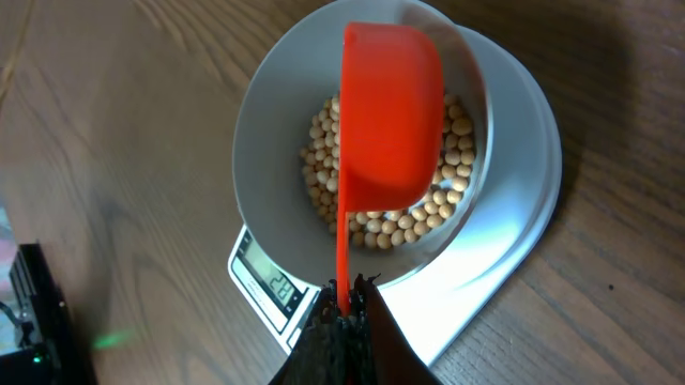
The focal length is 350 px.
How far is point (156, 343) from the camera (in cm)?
33.7
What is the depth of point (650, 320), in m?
0.15
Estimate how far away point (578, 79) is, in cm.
16.7
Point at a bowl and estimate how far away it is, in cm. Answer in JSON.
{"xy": [295, 79], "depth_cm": 17.5}
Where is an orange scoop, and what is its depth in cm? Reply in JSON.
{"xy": [391, 87], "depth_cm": 10.0}
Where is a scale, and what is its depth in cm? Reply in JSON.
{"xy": [436, 299], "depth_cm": 17.3}
